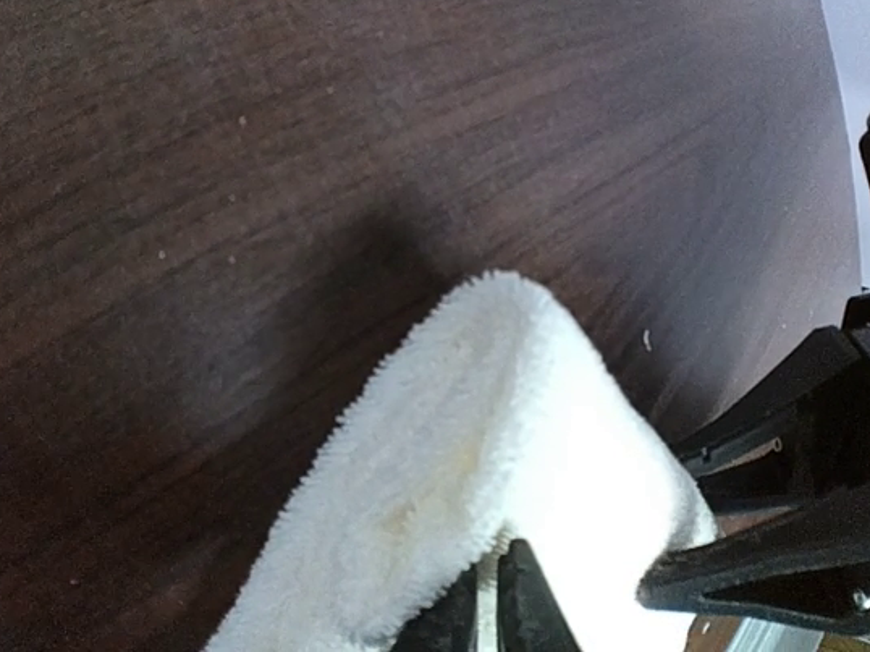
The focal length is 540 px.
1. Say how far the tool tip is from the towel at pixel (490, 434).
approximately 3.8 cm
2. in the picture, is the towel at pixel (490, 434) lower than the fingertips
no
